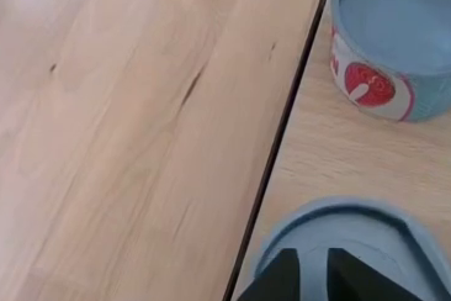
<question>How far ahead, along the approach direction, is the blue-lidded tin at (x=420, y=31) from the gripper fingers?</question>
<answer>~7.1 cm</answer>
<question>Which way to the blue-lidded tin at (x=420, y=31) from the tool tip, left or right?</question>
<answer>Right</answer>
